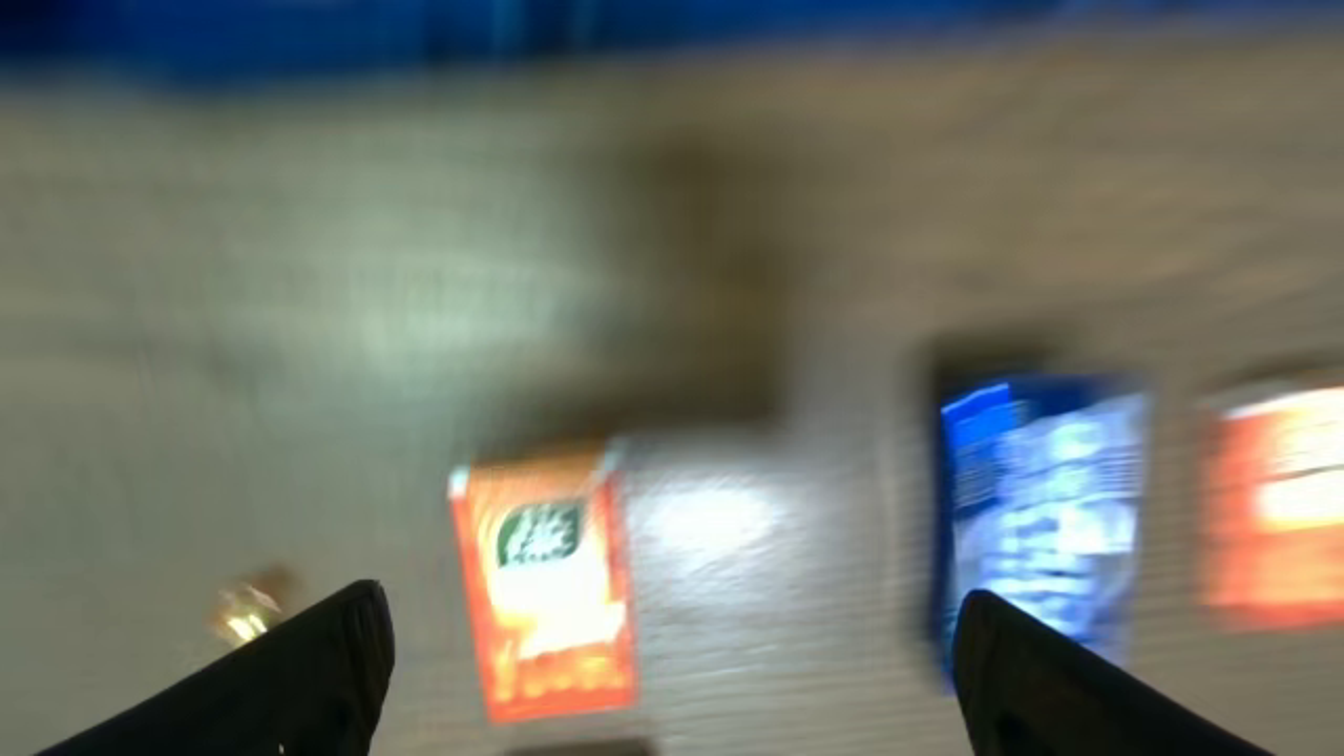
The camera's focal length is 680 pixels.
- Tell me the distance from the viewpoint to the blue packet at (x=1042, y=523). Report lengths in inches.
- 6 in
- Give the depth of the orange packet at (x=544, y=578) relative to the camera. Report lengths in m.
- 0.17 m
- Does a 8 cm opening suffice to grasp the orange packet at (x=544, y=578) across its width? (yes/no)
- Yes
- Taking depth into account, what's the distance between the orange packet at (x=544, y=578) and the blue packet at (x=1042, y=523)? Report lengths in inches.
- 5 in
